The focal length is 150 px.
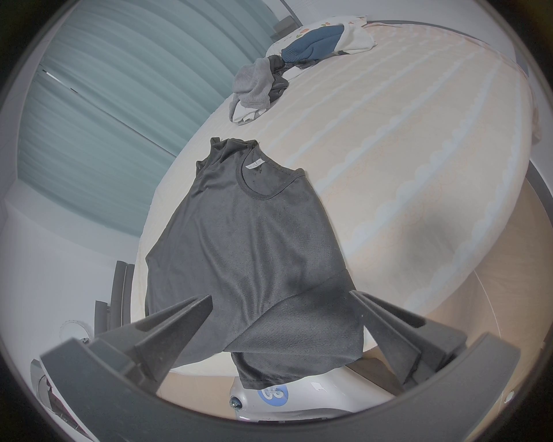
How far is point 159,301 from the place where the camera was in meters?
0.32

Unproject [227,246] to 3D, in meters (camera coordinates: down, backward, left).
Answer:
(0.040, -0.225, 0.076)

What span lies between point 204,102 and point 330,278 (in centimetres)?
166.9

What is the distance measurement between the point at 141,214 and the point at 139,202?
0.22m

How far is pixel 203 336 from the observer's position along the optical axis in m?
0.19

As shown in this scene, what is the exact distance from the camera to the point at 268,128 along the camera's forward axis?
0.30m

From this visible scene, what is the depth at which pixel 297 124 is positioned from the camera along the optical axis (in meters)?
0.25

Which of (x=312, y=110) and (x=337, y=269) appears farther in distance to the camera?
(x=312, y=110)

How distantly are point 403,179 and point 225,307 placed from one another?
0.852 feet

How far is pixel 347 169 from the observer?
0.521 feet

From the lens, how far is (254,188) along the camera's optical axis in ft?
0.79

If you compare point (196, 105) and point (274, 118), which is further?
point (196, 105)

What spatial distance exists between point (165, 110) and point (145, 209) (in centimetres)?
133.5

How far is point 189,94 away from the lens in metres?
0.97

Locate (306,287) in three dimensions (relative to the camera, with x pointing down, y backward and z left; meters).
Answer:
(0.062, -0.130, -0.028)

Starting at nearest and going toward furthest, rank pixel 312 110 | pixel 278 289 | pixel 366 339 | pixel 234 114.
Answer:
pixel 366 339 → pixel 278 289 → pixel 312 110 → pixel 234 114

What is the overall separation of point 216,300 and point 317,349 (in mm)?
155

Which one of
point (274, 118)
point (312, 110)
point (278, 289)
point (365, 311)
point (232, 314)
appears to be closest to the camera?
point (365, 311)

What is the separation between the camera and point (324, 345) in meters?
0.10

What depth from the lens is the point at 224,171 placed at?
323 mm

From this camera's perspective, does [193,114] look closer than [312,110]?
No

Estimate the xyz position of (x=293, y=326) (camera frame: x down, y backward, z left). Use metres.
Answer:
(0.098, -0.121, -0.016)

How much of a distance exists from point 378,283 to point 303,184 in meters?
0.13
